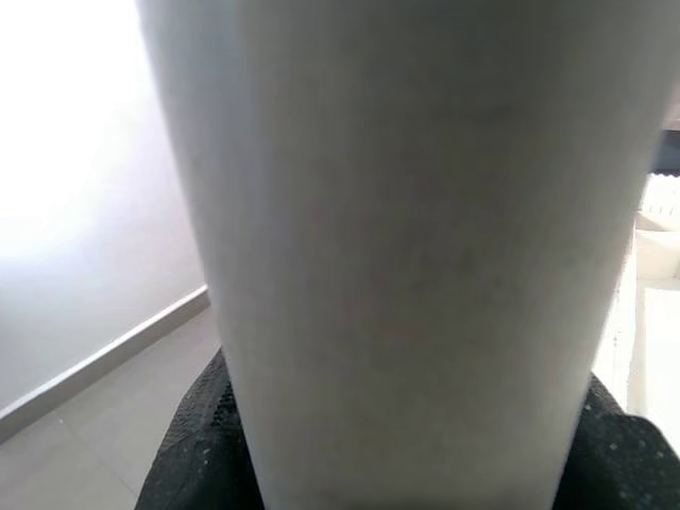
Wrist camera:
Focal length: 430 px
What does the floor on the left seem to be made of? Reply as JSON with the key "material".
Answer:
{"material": "tile"}
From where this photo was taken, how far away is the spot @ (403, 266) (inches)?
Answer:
Estimated at 1.8 in.
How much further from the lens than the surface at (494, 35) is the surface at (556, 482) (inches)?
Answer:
1.0 in behind.
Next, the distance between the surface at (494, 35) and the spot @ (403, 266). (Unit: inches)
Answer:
0.9 in or so.
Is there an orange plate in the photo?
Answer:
No, there is no orange plate in view.
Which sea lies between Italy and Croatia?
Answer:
The Adriatic Sea lies between Italy and Croatia.
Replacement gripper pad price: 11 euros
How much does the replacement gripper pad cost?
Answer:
The replacement gripper pad costs 11 euros.
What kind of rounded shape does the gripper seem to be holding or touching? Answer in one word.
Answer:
Cylinder
